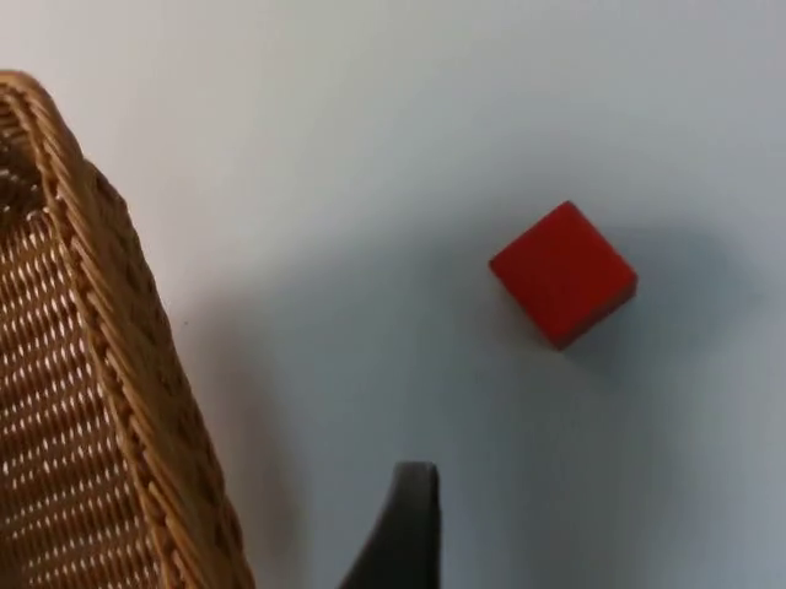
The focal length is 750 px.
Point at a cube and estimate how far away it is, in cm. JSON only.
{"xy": [564, 271], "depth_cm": 34.1}
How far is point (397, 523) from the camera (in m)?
0.095
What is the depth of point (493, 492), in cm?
38.4
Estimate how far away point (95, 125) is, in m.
0.500
